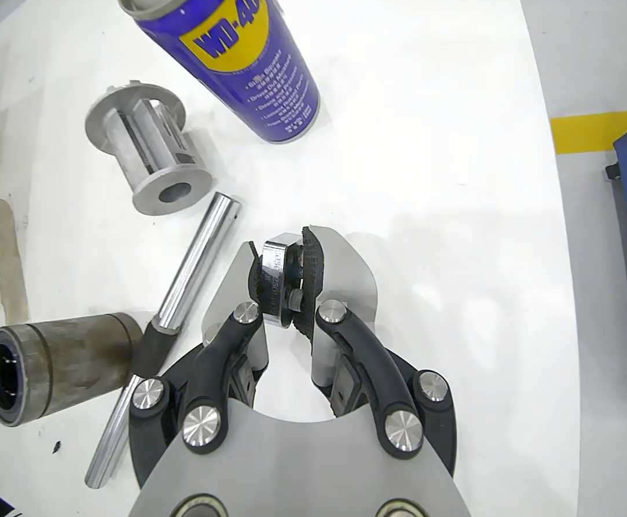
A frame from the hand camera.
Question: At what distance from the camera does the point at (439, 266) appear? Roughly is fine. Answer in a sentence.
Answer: In this image, the depth of the point at (439, 266) is roughly 5 in.

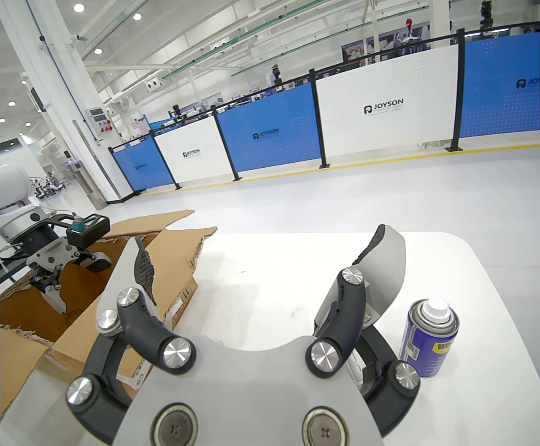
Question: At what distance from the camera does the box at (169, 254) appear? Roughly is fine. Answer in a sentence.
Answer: In this image, the depth of the box at (169, 254) is roughly 12 in.

